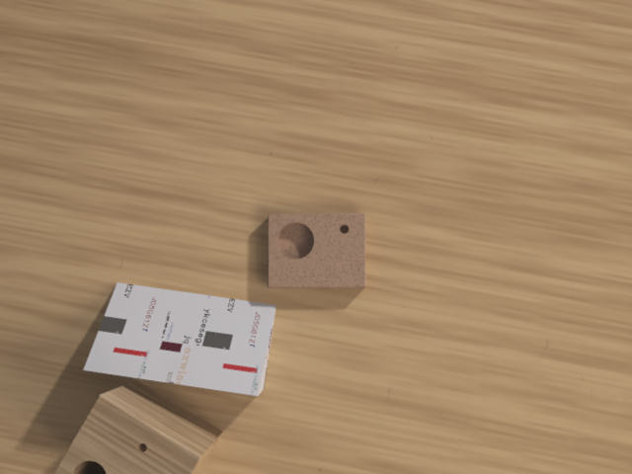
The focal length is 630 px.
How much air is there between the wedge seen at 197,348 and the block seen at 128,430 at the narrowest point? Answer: 0.6 cm
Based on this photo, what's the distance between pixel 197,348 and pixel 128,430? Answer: 6.4 cm
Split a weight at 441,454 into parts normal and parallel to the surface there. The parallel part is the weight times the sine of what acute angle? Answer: 0°
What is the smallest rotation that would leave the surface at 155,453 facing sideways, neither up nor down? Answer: 90°
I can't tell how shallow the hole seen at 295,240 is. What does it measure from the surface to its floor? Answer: 0.6 cm
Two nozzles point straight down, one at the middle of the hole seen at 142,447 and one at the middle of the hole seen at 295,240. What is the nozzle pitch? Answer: 13.5 cm
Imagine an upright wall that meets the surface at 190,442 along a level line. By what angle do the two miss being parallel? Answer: 0°
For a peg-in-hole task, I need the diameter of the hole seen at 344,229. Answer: 0.6 cm
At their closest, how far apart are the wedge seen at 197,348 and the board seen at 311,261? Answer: 1.0 cm
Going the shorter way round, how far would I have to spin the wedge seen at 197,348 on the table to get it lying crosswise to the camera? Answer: 8°
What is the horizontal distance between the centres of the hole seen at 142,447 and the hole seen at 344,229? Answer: 15.9 cm
